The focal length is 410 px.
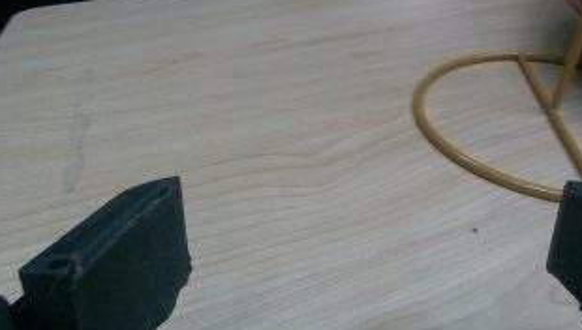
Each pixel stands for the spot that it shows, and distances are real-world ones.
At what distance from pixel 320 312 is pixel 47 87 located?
0.270 meters

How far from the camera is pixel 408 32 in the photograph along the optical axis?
1.126 feet

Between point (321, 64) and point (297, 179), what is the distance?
0.432ft

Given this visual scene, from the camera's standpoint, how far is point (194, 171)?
21.6 cm

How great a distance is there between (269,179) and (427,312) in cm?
10.0

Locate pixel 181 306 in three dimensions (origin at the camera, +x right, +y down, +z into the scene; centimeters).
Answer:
(-4.0, 5.2, 15.2)

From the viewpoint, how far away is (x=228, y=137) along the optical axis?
23.8 centimetres

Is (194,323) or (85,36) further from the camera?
(85,36)

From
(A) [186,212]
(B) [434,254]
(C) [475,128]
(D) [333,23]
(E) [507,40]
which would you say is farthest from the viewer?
(D) [333,23]

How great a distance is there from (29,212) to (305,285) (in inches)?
5.46

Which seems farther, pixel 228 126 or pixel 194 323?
pixel 228 126

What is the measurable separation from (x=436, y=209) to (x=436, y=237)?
0.017 meters

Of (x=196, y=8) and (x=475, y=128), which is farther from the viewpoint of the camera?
(x=196, y=8)

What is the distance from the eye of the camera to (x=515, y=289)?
140mm

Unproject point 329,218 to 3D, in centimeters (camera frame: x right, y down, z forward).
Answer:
(1.7, 2.4, 18.0)

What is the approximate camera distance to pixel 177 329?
144 mm

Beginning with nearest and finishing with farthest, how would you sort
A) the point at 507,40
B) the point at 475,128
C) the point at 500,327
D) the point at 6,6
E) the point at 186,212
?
1. the point at 500,327
2. the point at 186,212
3. the point at 475,128
4. the point at 507,40
5. the point at 6,6

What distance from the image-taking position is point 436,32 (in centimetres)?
33.9

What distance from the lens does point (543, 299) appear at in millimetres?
136

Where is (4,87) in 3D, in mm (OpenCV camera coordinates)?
(-204, -55, 316)

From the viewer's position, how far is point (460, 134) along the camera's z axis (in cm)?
22.1

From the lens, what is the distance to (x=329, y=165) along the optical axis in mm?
209
